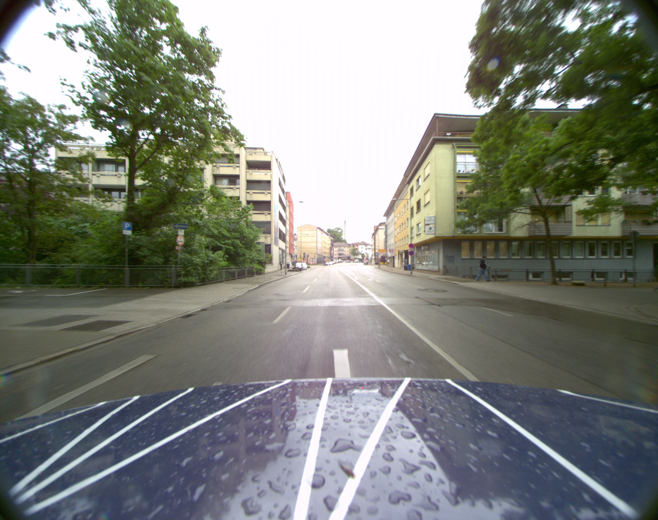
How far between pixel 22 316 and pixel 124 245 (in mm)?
6680

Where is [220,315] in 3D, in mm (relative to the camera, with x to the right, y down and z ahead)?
(-3663, 1771, 7747)

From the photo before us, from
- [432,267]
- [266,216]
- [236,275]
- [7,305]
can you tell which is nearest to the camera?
[7,305]

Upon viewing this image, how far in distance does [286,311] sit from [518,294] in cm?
1130

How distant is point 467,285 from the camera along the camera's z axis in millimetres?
14834

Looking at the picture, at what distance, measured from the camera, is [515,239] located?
23.0m

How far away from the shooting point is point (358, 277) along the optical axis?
21.7 meters

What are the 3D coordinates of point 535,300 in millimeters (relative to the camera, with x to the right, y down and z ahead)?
(8728, 1602, 9834)

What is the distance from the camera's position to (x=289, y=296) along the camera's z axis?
11443 mm

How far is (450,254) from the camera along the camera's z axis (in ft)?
75.7

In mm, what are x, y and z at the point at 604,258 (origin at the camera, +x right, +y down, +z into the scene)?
(28040, -447, 23668)

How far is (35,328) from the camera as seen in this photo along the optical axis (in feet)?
19.6

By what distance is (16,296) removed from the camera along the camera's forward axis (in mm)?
10120

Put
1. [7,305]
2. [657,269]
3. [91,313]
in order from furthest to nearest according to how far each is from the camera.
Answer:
[657,269]
[7,305]
[91,313]

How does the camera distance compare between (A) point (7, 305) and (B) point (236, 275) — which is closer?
(A) point (7, 305)

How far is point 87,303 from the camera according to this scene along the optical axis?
8.85 m

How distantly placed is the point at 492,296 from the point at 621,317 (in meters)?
4.11

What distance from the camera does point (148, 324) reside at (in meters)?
6.56

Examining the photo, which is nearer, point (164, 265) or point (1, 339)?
point (1, 339)

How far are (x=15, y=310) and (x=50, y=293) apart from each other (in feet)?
12.8

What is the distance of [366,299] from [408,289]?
4366 millimetres

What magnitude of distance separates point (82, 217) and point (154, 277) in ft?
44.6

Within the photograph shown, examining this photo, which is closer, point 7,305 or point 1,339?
point 1,339
